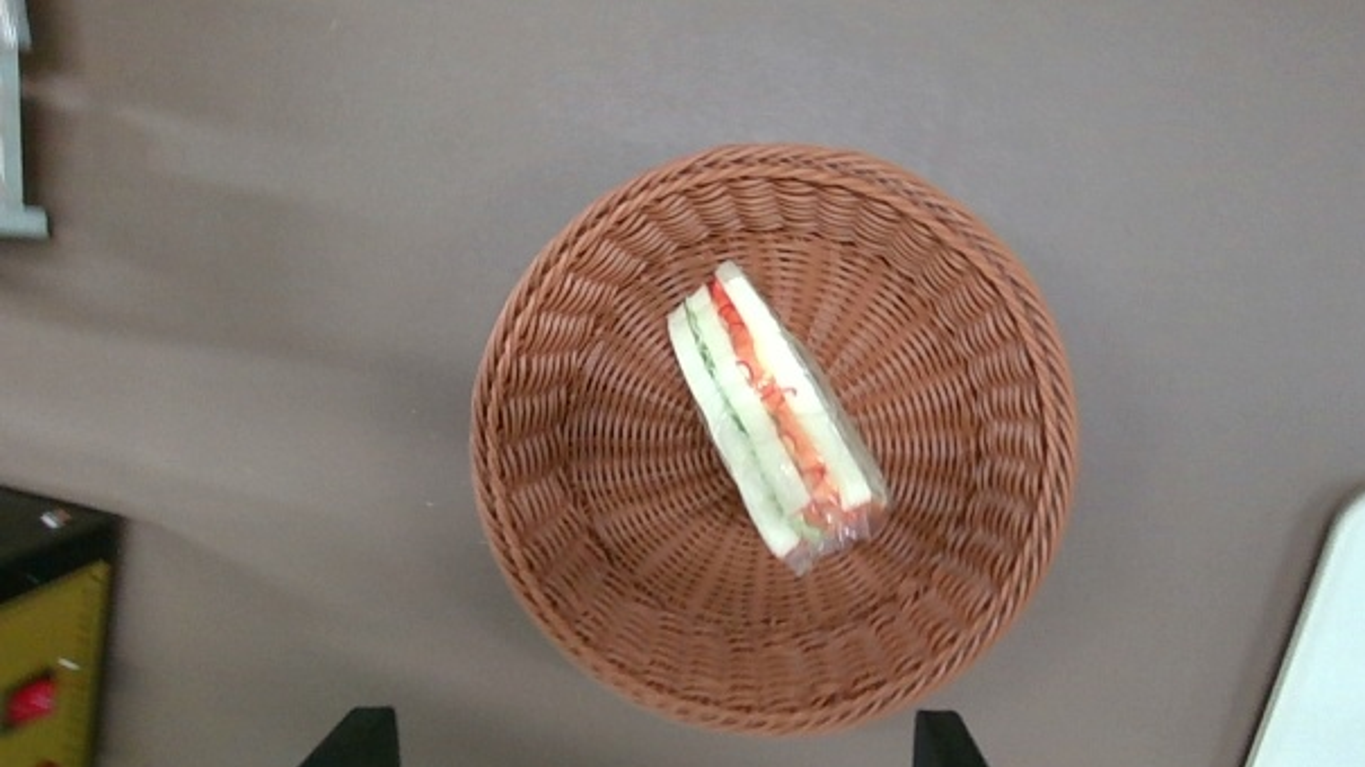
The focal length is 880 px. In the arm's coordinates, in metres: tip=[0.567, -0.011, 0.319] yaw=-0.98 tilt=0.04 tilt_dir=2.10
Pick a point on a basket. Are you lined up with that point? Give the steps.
Basket: pixel (587, 522)
Going straight down, the gripper lands at: (725, 442)
Error right in the picture ≈ -0.075 m
Error up in the picture ≈ -0.042 m
Picture right, in the arm's axes = (cos(yaw), sin(yaw)) = (cos(-0.98), sin(-0.98)) = (0.557, -0.830)
Picture up, in the arm's axes = (-sin(yaw), cos(yaw)) = (0.830, 0.557)
Move = error right * picture right + error up * picture up = -0.075 * (0.557, -0.830) + (-0.042) * (0.830, 0.557) = (-0.077, 0.039) m
Goal = tip + move = (0.567, -0.011) + (-0.077, 0.039) = (0.490, 0.028) m
Length of the move = sqrt((-0.077)^2 + 0.039^2) = 0.086 m
Lined up (within 0.02 m)? 0.086 >= 0.02, so no
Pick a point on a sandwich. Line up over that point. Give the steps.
Sandwich: pixel (775, 413)
Going straight down, the gripper lands at: (725, 442)
Error right in the picture ≈ 0.025 m
Error up in the picture ≈ 0.029 m
Picture right, in the arm's axes = (cos(yaw), sin(yaw)) = (cos(-0.98), sin(-0.98)) = (0.557, -0.830)
Picture up, in the arm's axes = (-sin(yaw), cos(yaw)) = (0.830, 0.557)
Move = error right * picture right + error up * picture up = 0.025 * (0.557, -0.830) + 0.029 * (0.830, 0.557) = (0.038, -0.005) m
Goal = tip + move = (0.567, -0.011) + (0.038, -0.005) = (0.605, -0.016) m
Length of the move = sqrt(0.038^2 + (-0.005)^2) = 0.038 m
Lined up already (within 0.02 m)? 0.038 >= 0.02, so no
